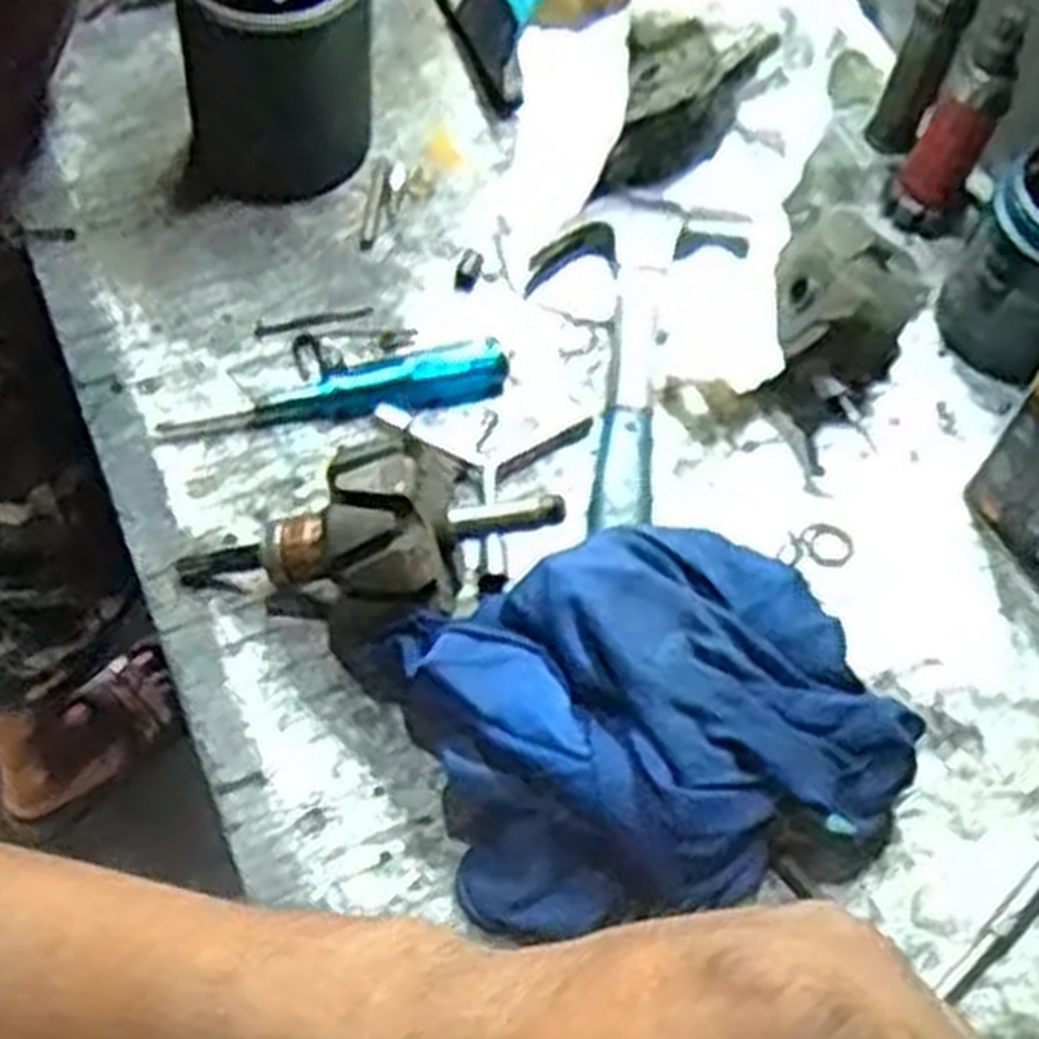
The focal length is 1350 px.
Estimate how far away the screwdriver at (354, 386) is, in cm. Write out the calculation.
Edge pixels: (158, 427), (509, 377)
Physical size across the line of sight: about 19.7 cm
Size in pixels = sqrt((509 - 158)^2 + (427 - 377)^2) = 355 px
Distance = focal length * physical size / size in pixels = 1350 * 19.7 / 355 = 74.9 cm
